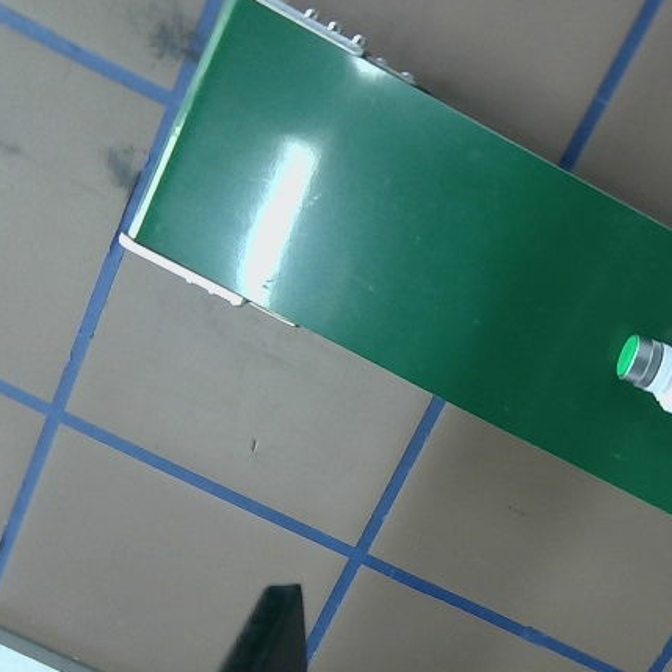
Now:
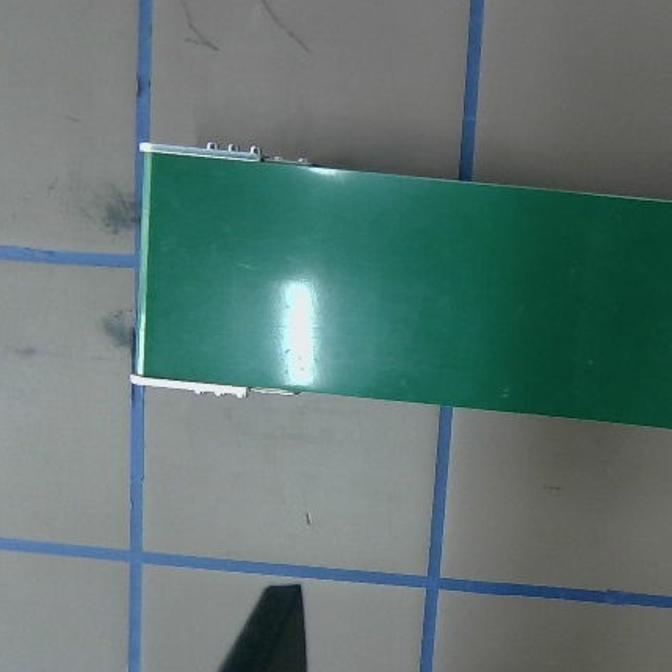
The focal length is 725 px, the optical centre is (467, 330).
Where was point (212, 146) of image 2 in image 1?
[312, 15]
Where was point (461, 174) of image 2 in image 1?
[560, 156]
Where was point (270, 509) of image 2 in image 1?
[217, 420]
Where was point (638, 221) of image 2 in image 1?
out of view
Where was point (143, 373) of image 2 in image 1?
[136, 237]
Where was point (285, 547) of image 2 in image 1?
[219, 464]
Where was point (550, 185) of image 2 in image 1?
[653, 208]
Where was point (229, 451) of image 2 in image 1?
[196, 345]
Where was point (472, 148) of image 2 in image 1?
[587, 135]
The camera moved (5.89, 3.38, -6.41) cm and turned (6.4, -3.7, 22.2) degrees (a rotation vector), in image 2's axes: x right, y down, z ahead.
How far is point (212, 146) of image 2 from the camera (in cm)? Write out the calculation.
Match in image 1: (312, 15)
Lens distortion: small
With the camera's turn undone = (312, 15) rotated by (-6.4, 3.7, -22.2) degrees = (277, 177)
Shift in x = 277 − 212 = 65 px
Pixels from centre = 277 − 467 = -190 px
Depth = (focal length × move right − pixels from centre × move ahead) / shift = (725 × 5.89 − (-190) × (-6.41)) / 65 = (4270.25 − 1217.9) / 65 = 3052.35 / 65 = 47.0 cm
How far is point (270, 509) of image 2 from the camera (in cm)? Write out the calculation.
Match in image 1: (217, 420)
Lens distortion: small
With the camera's turn undone = (217, 420) rotated by (-6.4, 3.7, -22.2) degrees = (329, 580)
Shift in y = 580 − 509 = 71 px
Pixels from centre = 580 − 330 = 250 px
Depth = (focal length × move down − pixels from centre × move ahead) / shift = (725 × 3.38 − 250 × (-6.41)) / 71 = (2450.5 − (-1602.5)) / 71 = 4053 / 71 = 57.1 cm
